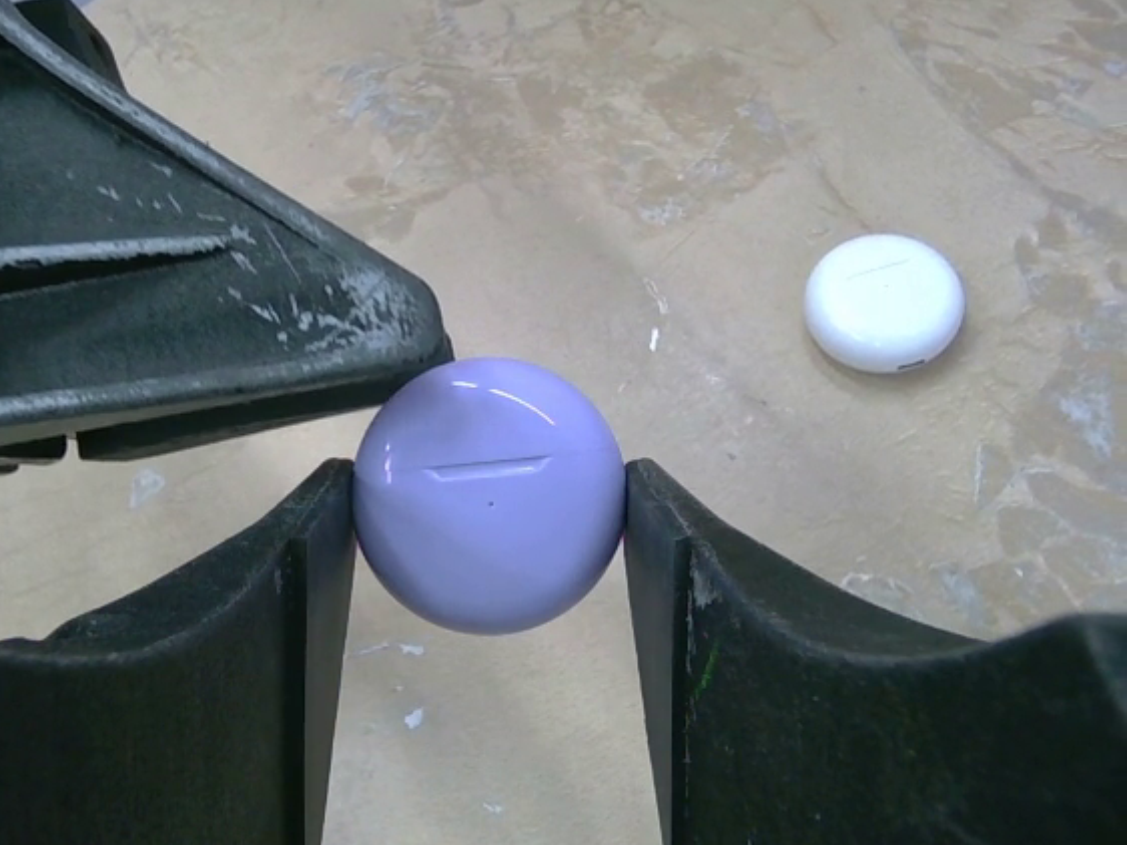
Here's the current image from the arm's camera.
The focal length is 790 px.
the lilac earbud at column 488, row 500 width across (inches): 1.8
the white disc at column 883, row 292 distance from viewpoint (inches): 10.1
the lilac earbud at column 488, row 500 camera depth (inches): 5.2
